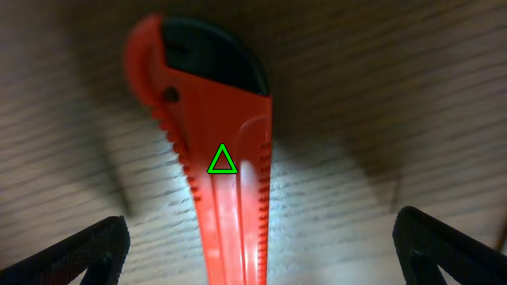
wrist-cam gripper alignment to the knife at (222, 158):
0.9 cm left and 3.4 cm up
